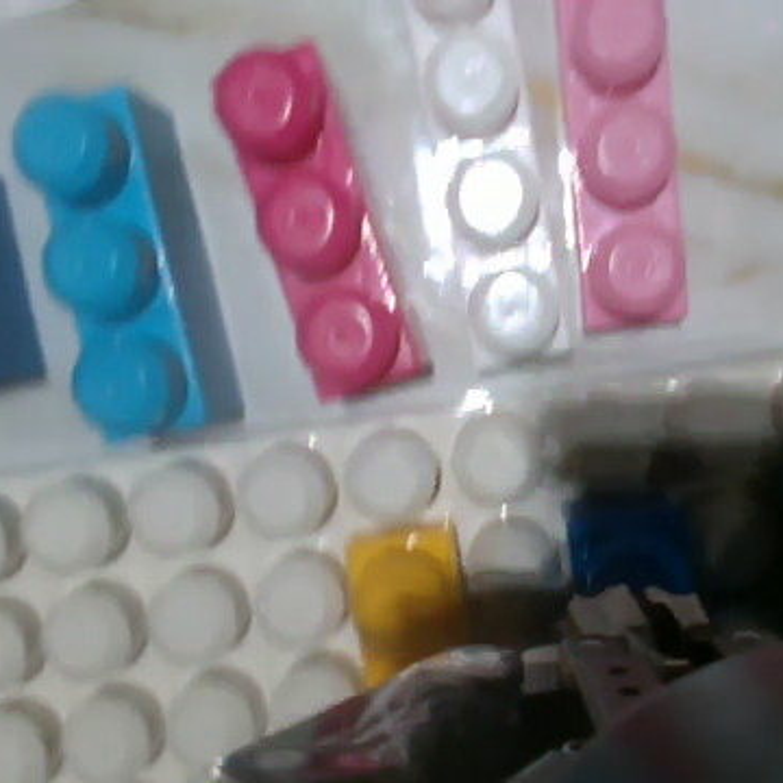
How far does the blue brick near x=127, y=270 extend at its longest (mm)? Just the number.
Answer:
92
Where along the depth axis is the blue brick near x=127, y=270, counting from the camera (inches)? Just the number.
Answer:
10.4
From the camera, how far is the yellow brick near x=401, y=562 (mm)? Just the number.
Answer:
277
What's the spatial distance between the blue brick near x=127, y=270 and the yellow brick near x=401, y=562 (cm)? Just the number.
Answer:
10.9
